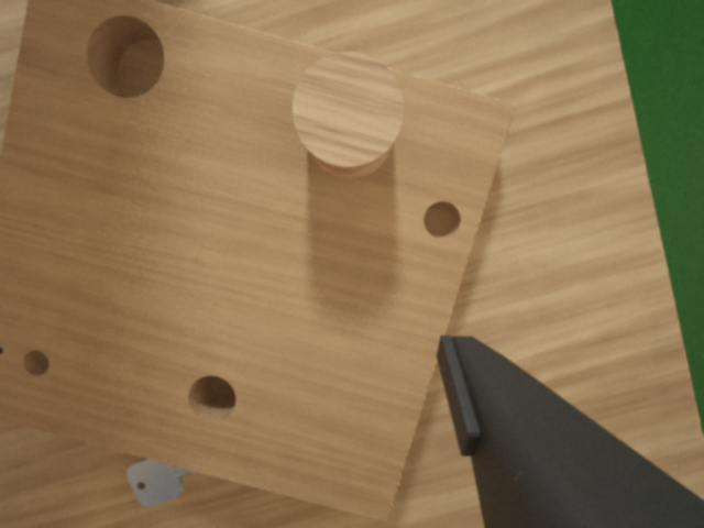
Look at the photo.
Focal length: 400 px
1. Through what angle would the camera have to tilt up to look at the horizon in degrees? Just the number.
84
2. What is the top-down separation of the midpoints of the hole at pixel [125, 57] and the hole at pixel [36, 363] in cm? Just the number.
12.4
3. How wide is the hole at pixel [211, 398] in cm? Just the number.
1.9
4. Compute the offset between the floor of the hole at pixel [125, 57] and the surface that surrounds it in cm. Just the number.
1.9
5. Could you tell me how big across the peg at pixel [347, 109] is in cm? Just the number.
3.2
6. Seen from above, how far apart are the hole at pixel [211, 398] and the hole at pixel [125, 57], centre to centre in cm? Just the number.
13.4
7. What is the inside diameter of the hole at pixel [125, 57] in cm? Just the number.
2.9
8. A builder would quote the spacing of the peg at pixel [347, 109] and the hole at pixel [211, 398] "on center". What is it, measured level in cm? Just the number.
11.7
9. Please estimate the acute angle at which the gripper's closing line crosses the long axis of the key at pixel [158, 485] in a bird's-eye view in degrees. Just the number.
21
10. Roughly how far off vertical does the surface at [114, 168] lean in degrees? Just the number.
90
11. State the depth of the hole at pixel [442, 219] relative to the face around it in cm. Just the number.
0.9
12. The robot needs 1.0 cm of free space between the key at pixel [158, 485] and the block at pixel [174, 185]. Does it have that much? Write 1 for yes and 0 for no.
0
